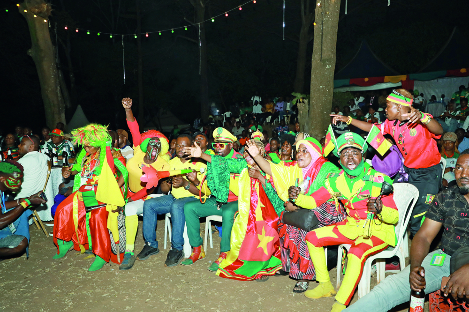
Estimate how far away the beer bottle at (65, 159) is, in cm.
644.5
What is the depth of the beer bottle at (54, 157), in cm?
649.2
